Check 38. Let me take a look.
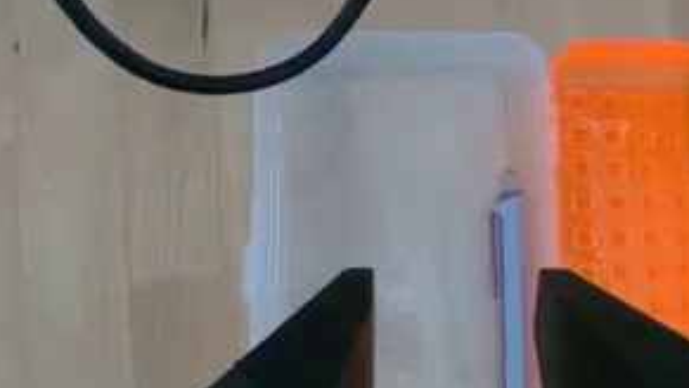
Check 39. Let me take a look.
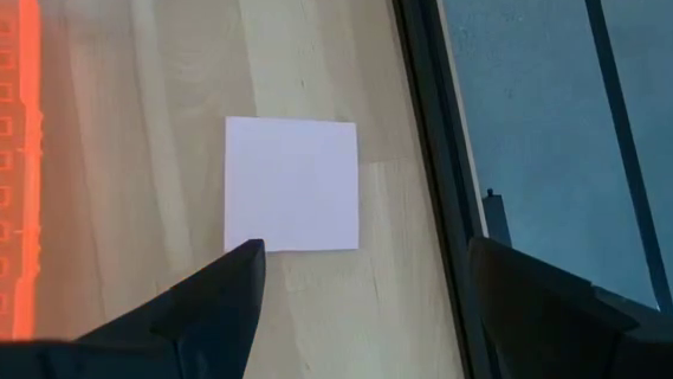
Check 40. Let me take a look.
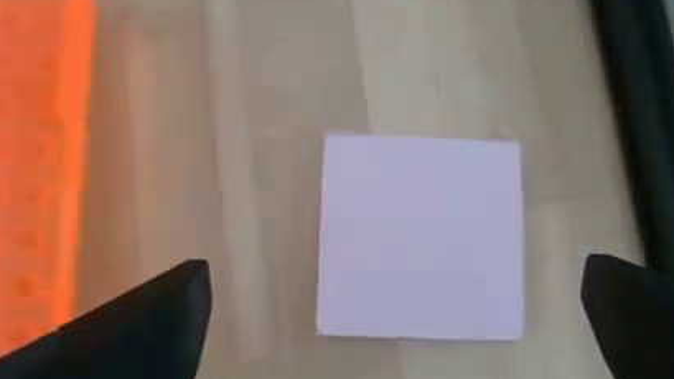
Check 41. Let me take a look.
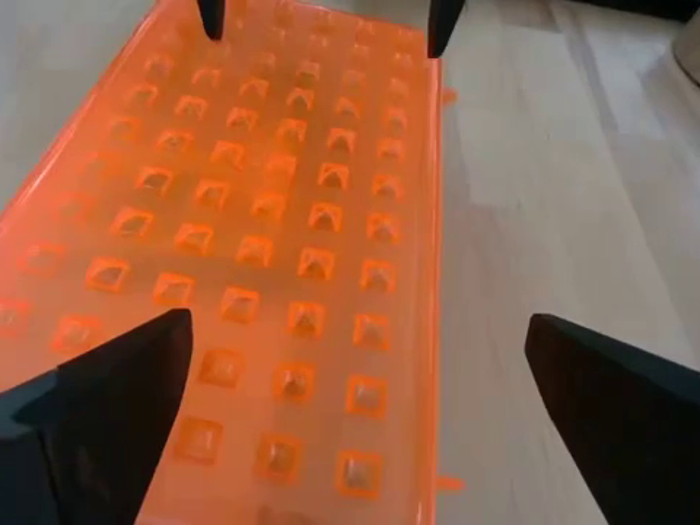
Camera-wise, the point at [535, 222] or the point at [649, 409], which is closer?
point at [649, 409]
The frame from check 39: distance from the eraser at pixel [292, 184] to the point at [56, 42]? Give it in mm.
148
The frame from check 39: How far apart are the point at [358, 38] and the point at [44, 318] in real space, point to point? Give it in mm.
235
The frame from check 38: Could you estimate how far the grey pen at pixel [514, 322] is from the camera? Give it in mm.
353
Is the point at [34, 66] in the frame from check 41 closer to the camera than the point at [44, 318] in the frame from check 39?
no
